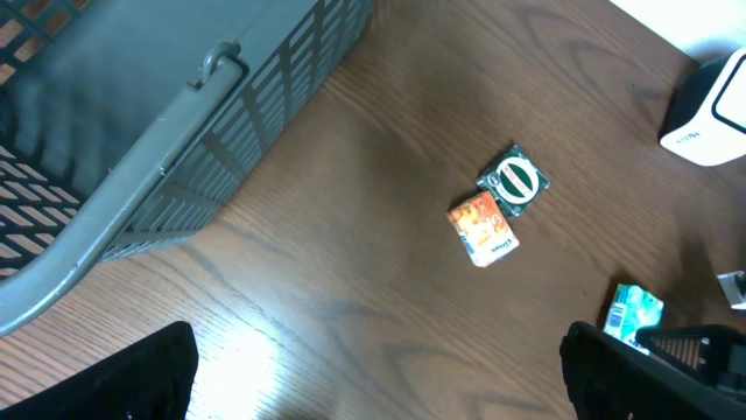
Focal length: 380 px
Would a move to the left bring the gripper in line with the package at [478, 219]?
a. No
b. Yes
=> a
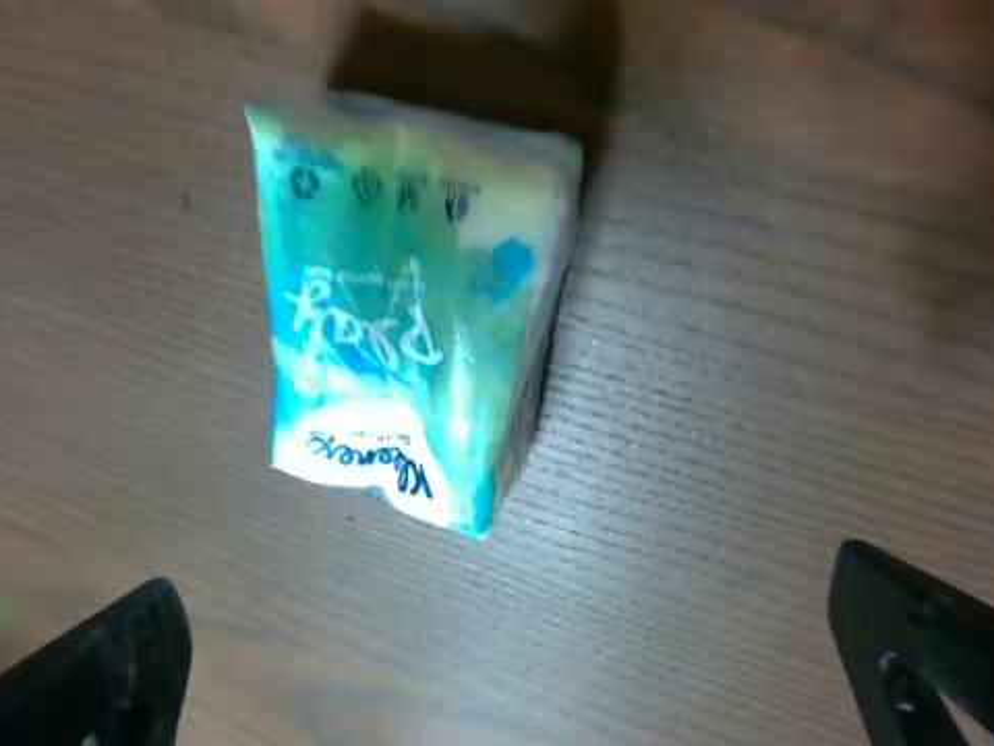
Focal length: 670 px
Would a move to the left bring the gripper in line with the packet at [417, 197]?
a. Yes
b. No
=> a
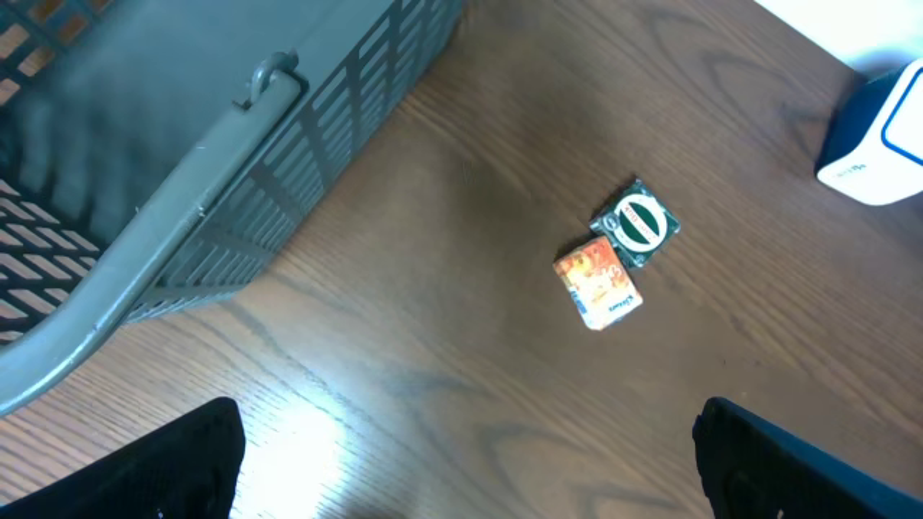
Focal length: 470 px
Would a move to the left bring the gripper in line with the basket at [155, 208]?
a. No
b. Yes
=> b
